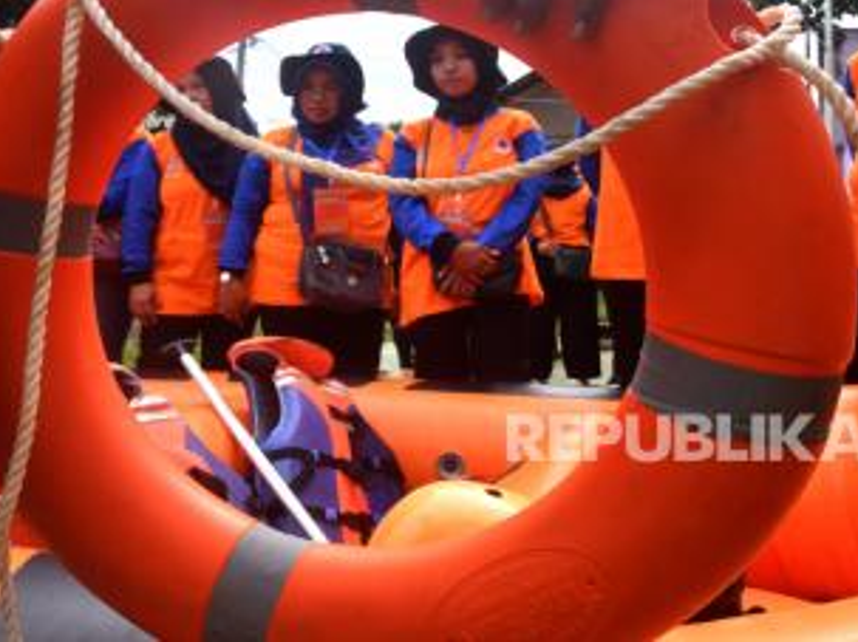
Tell me the distance between the camera and the woman in orange vest at pixel (465,227). Measure in m. about 4.01 meters
